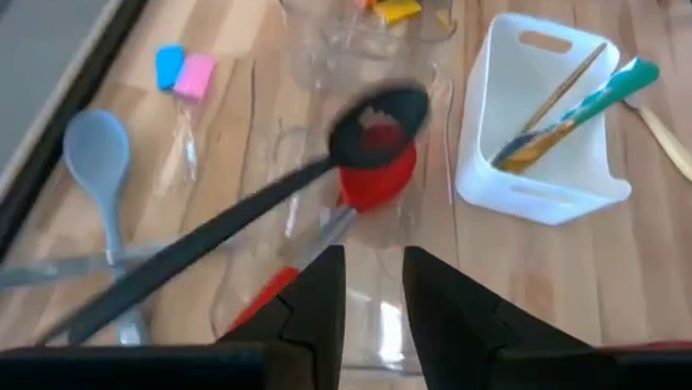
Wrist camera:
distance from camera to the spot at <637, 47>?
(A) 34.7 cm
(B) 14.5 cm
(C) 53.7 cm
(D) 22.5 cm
(C) 53.7 cm
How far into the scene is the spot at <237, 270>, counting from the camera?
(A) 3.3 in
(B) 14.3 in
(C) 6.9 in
(B) 14.3 in
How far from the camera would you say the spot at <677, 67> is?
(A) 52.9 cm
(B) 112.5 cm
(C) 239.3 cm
(A) 52.9 cm
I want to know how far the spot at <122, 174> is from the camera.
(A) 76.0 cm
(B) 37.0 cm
(B) 37.0 cm
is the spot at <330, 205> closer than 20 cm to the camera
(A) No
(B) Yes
(A) No
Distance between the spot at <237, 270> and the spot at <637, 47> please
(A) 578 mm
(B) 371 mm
(A) 578 mm
